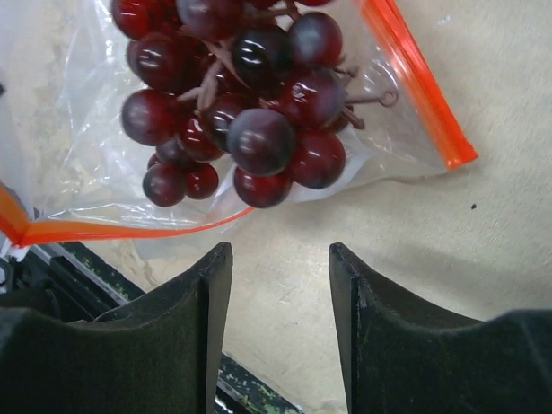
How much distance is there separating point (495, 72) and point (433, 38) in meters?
0.03

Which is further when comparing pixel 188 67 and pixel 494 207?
pixel 494 207

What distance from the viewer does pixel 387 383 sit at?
2.67 inches

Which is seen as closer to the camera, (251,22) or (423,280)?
(251,22)

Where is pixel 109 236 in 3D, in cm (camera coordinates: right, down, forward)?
(-8.1, 1.4, 17.1)

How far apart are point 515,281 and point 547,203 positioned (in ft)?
0.12

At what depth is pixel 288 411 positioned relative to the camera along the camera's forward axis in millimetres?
233

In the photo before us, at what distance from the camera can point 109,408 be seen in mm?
53

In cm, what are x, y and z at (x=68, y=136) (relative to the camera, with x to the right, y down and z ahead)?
(-20.0, -6.8, 34.2)

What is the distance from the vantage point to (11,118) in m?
0.41

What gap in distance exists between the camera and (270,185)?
0.390ft

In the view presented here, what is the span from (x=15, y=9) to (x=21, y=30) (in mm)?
23

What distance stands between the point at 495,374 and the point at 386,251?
0.15m

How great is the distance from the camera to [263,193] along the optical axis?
0.12 meters

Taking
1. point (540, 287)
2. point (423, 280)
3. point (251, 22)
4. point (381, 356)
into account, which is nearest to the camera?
point (381, 356)

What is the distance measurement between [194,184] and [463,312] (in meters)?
0.14

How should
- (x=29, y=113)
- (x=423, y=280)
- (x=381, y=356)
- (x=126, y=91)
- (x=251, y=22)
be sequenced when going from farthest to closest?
1. (x=29, y=113)
2. (x=126, y=91)
3. (x=423, y=280)
4. (x=251, y=22)
5. (x=381, y=356)

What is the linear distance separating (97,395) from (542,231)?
6.89 inches

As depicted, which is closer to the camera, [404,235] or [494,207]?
[494,207]

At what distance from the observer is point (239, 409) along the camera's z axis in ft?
0.84

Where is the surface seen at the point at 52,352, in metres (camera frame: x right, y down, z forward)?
(-0.026, 0.017, 0.040)

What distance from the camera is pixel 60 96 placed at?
0.34 metres

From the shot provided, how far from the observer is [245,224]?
23.7cm
